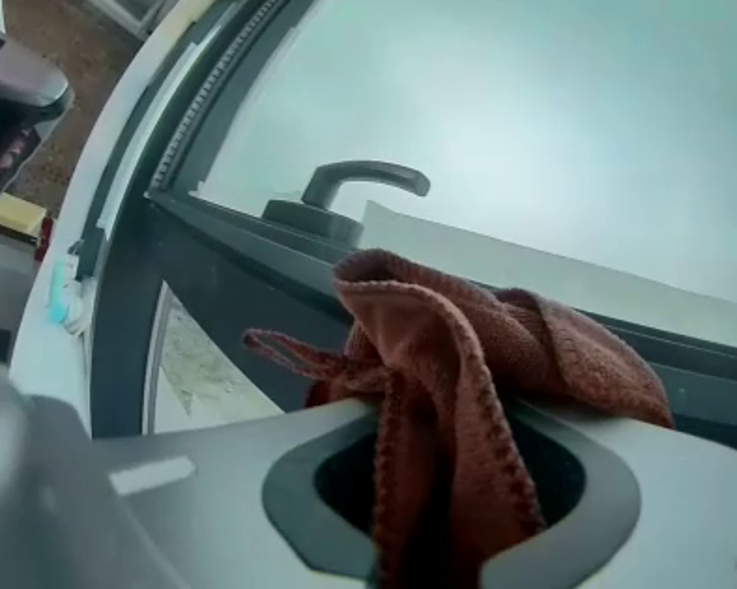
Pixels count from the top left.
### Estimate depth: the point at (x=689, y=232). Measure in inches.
3.8 in

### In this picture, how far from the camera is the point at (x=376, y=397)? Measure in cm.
9.6 cm

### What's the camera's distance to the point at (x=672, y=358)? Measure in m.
0.068 m

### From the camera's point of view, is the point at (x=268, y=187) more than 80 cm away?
No

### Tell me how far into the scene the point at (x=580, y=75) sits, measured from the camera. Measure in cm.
14.2 cm

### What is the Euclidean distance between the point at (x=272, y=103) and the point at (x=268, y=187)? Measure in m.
0.189 m

